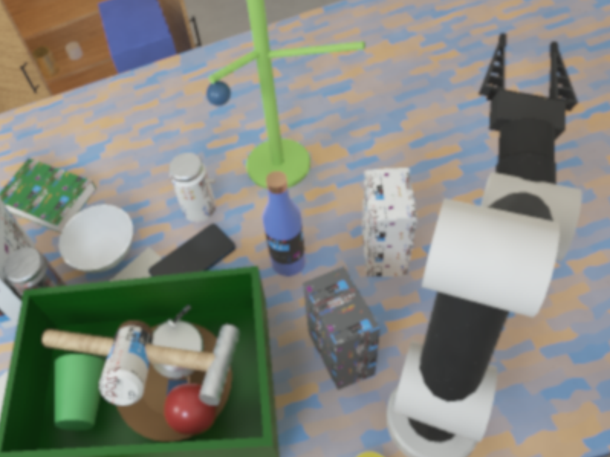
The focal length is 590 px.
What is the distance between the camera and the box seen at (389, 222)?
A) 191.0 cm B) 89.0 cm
B
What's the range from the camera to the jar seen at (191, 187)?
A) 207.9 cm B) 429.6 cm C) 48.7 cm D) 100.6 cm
D
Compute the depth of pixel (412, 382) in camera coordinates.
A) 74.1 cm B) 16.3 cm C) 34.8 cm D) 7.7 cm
A
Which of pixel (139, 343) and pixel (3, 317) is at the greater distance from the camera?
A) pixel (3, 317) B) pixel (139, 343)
A
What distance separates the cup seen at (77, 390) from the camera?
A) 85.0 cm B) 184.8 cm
A
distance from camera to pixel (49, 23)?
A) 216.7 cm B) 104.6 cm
A
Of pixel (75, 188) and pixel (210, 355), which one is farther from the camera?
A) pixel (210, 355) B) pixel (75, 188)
B
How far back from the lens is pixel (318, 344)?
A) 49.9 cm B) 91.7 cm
B
